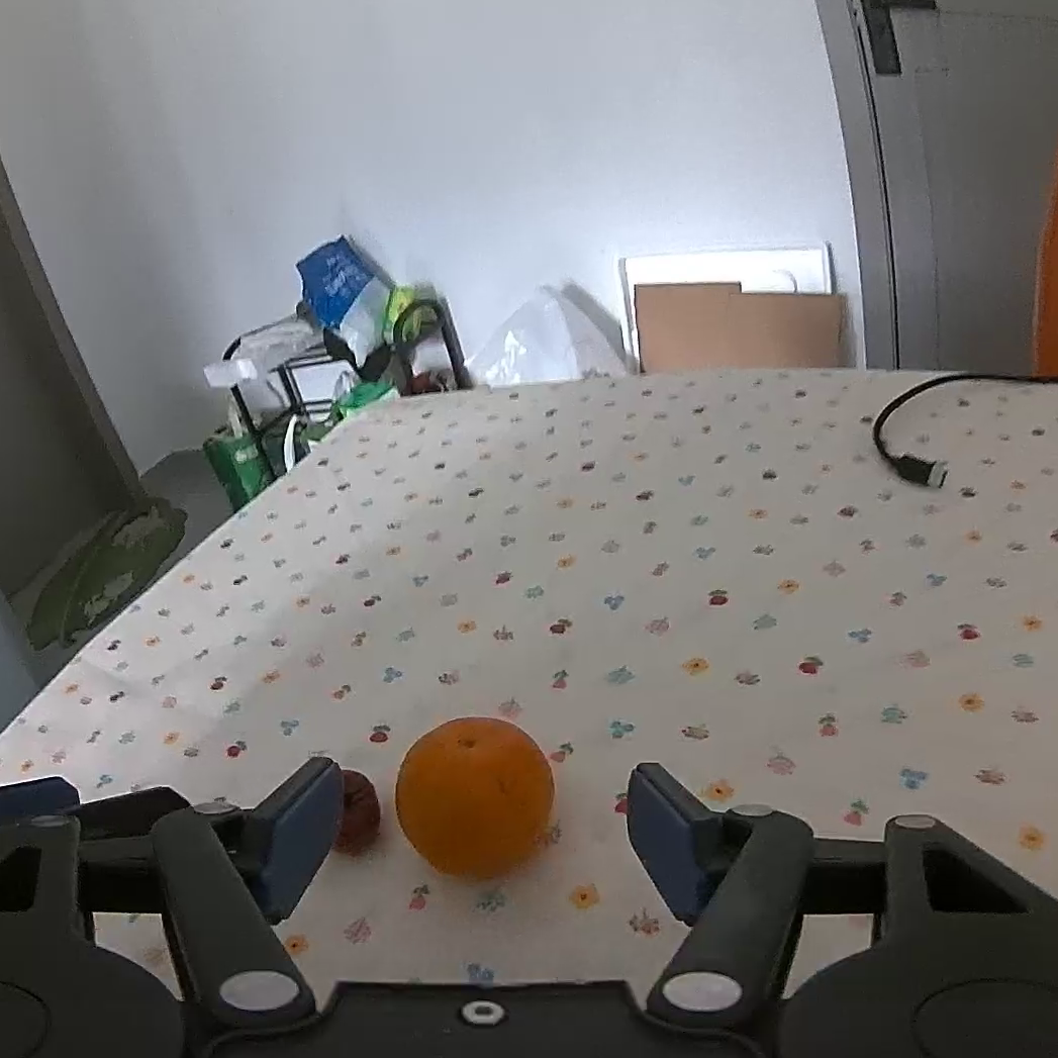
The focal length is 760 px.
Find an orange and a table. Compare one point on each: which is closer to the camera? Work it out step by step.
Orange: at (474, 797), depth ≈ 17.7 cm
Table: at (764, 573), depth ≈ 26.1 cm
Compare the depths: 17.7 < 26.1
Closer to the camera: orange
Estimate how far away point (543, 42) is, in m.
1.260
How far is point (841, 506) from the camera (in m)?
0.278
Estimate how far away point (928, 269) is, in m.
1.213
